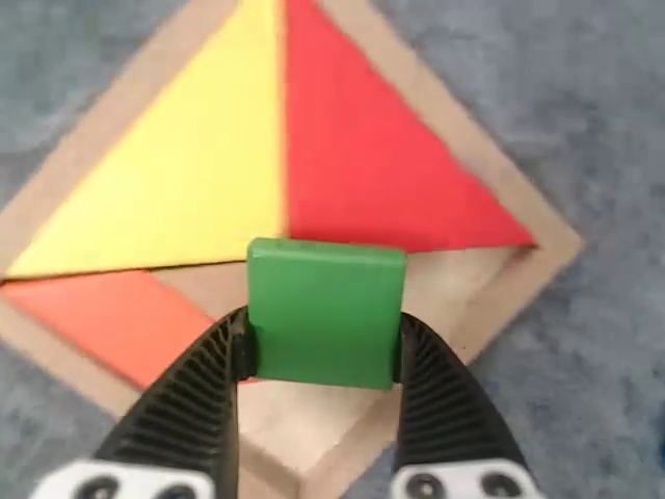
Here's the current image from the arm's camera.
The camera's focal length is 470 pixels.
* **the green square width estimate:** 0.04 m
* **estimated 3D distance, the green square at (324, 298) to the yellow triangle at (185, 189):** 0.04 m
